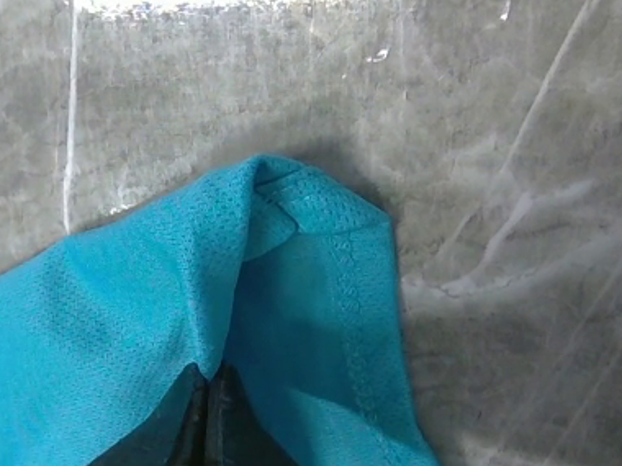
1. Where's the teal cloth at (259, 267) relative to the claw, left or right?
Right.
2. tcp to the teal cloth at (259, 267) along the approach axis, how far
0.5 inches.
